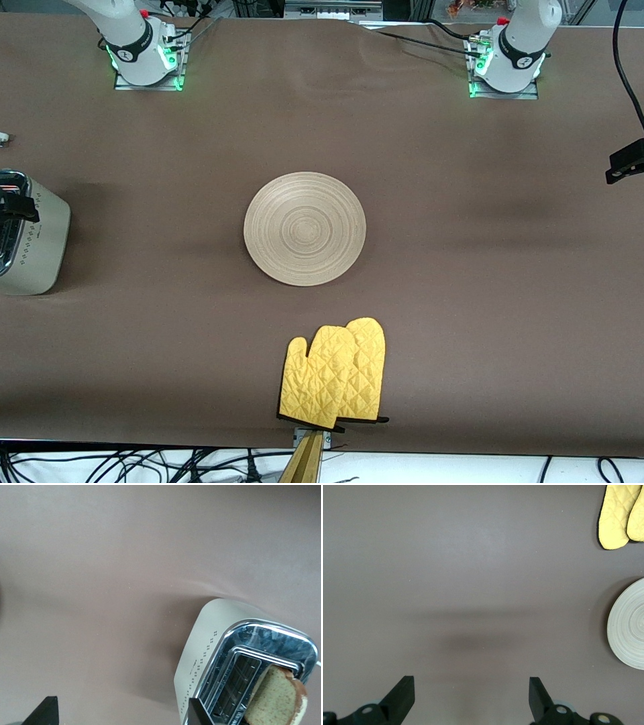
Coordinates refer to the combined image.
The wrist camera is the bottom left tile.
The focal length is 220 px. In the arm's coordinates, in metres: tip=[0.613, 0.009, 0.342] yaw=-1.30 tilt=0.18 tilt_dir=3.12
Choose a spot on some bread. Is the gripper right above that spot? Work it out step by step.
Bread: at (275, 702)
Going straight down, the gripper lands at: (141, 606)
Error right in the picture ≈ 0.207 m
Error up in the picture ≈ -0.106 m
Picture right, in the arm's axes = (cos(yaw), sin(yaw)) = (cos(-1.30), sin(-1.30)) = (0.267, -0.964)
Picture up, in the arm's axes = (-sin(yaw), cos(yaw)) = (0.964, 0.267)
Move = error right * picture right + error up * picture up = 0.207 * (0.267, -0.964) + (-0.106) * (0.964, 0.267) = (-0.047, -0.228) m
Goal = tip + move = (0.613, 0.009) + (-0.047, -0.228) = (0.566, -0.219) m
Distance to move = sqrt((-0.047)^2 + (-0.228)^2) = 0.233 m
Lined up (within 0.02 m)? 0.233 >= 0.02, so no
